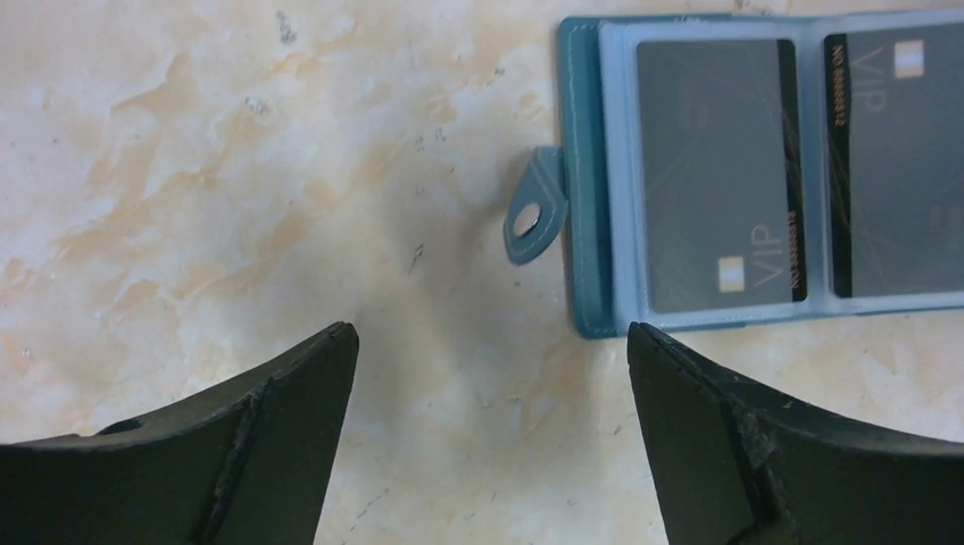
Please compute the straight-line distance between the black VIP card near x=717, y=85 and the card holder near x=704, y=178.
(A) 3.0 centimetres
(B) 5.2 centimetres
A
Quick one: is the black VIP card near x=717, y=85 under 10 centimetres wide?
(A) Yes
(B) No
A
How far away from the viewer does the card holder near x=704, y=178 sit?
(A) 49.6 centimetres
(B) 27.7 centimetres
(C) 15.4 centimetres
C
